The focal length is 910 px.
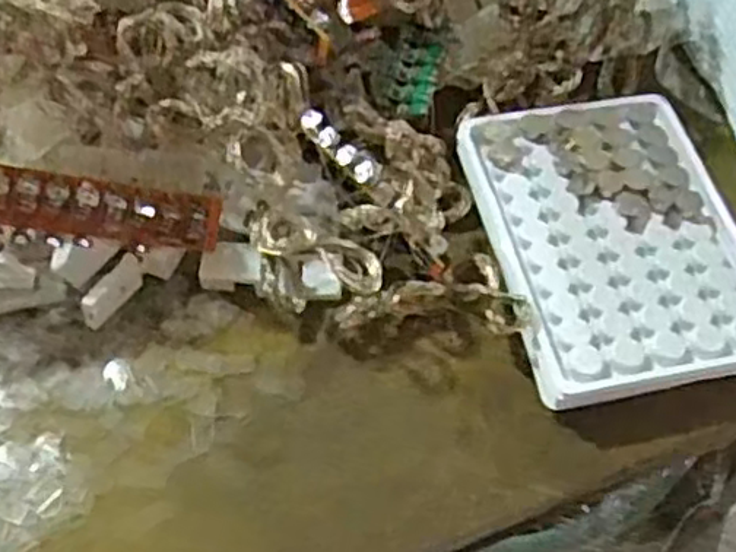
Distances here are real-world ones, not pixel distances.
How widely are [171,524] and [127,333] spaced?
0.078 metres

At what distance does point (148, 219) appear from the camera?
0.334m

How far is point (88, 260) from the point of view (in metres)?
0.343

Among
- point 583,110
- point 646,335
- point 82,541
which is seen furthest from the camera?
point 583,110

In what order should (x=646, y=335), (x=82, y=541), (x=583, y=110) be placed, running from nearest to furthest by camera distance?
(x=82, y=541) → (x=646, y=335) → (x=583, y=110)

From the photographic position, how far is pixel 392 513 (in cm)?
30.8

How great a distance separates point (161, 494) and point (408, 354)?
0.336 feet

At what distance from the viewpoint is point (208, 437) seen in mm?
320

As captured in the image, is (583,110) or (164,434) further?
(583,110)

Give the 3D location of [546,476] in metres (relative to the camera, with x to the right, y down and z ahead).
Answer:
(0.063, 0.071, 0.318)

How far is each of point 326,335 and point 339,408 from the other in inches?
1.29

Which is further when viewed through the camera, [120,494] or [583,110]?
[583,110]

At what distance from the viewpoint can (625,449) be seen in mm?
324

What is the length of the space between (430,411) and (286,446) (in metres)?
0.053

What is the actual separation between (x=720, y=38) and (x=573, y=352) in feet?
0.595

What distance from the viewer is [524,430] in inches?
12.87

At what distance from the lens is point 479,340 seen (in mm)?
347

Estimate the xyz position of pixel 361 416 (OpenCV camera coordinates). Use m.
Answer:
(-0.002, 0.051, 0.325)

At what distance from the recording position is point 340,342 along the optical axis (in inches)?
13.56

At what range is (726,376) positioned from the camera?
329mm

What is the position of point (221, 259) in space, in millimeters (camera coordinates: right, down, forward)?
(-56, -6, 348)

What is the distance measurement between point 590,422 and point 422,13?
7.10 inches

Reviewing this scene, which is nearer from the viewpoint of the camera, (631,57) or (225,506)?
(225,506)
